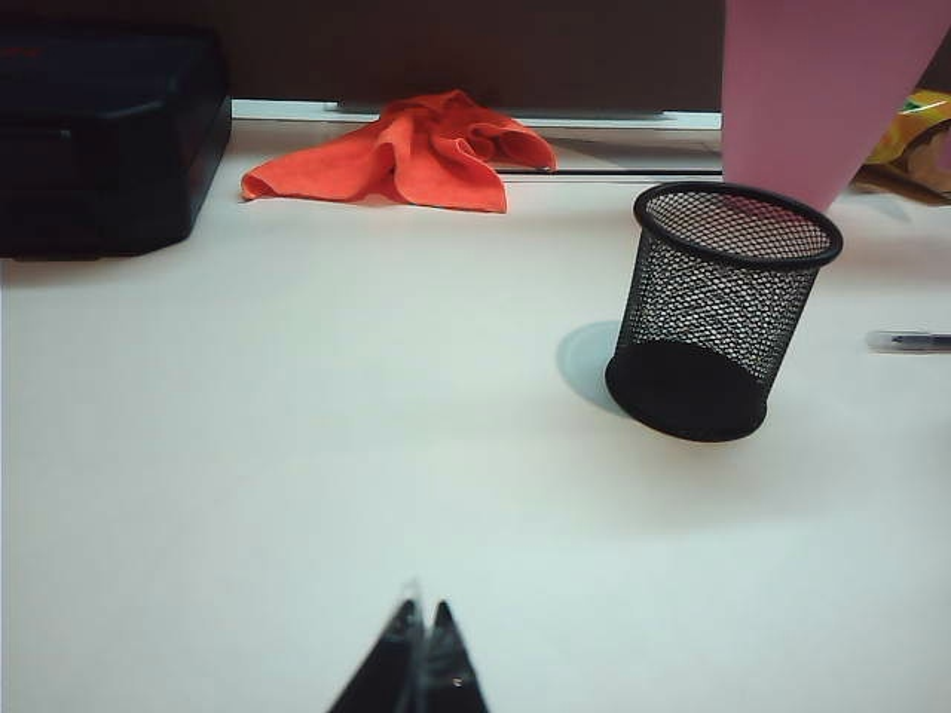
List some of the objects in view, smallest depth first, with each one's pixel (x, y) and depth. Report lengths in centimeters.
1. black plastic box: [113, 141], 39.2 cm
2. pen: [922, 342], 41.5 cm
3. orange cloth: [436, 149], 58.4 cm
4. yellow snack bag: [910, 147], 64.0 cm

